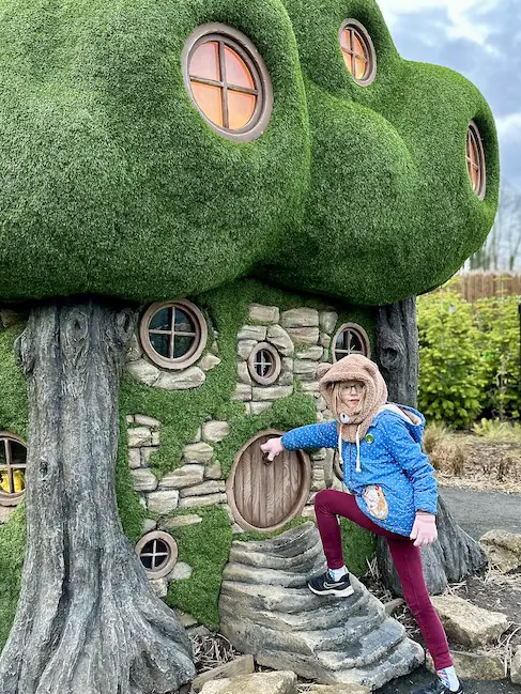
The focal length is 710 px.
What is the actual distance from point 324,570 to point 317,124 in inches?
127

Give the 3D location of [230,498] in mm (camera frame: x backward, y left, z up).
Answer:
(-5135, 211, -1097)

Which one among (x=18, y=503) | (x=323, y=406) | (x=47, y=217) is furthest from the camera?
(x=323, y=406)

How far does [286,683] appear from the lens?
13.3 feet

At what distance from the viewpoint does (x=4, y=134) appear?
13.0ft

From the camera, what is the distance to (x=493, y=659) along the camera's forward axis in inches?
185

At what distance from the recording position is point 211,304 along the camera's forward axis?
508cm

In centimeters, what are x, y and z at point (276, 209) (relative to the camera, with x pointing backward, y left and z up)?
(-461, -11, 89)

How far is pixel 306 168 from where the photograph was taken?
484 centimetres

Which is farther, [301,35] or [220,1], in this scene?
[301,35]

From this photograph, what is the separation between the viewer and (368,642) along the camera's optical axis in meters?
4.65

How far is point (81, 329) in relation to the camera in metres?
4.40

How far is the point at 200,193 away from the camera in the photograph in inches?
168

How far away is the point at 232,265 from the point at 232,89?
111cm

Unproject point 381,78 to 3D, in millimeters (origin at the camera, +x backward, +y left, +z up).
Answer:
(-6064, -1041, 2299)

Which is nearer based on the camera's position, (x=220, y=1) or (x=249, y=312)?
(x=220, y=1)

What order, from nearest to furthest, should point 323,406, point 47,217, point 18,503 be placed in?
point 47,217 → point 18,503 → point 323,406

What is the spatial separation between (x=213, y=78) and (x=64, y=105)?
0.98 meters

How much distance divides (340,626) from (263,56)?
12.3 ft

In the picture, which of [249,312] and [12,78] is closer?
[12,78]

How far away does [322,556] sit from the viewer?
17.0ft

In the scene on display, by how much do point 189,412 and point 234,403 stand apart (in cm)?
36

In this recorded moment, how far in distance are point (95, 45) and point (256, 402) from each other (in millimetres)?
2570
